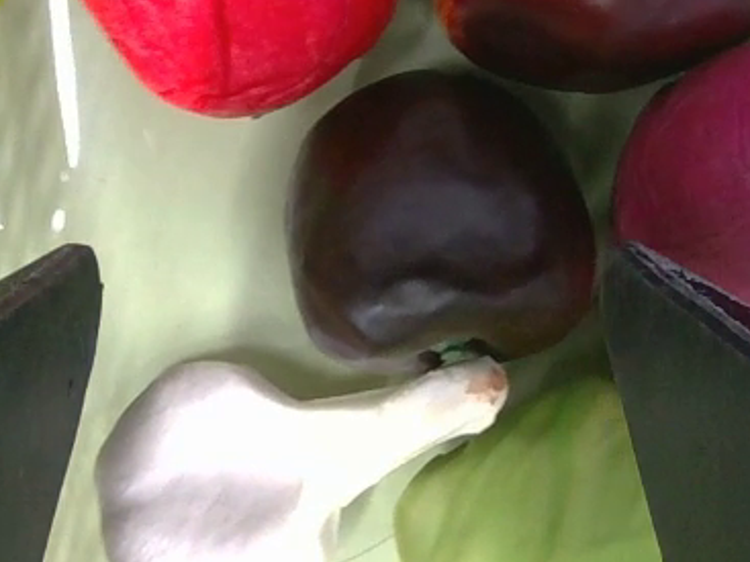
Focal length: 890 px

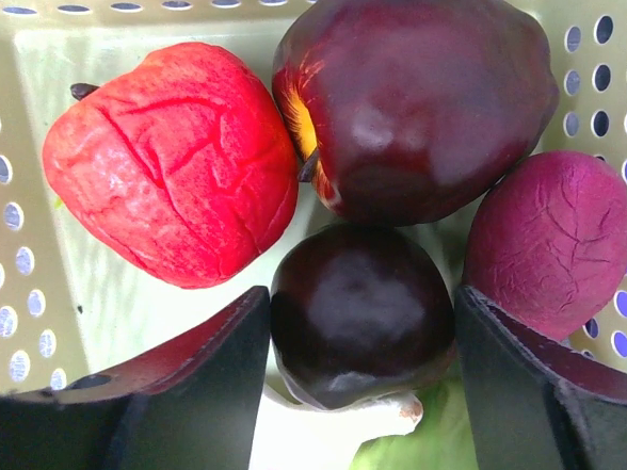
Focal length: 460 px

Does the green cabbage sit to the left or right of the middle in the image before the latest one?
right
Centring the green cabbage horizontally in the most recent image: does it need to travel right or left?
left
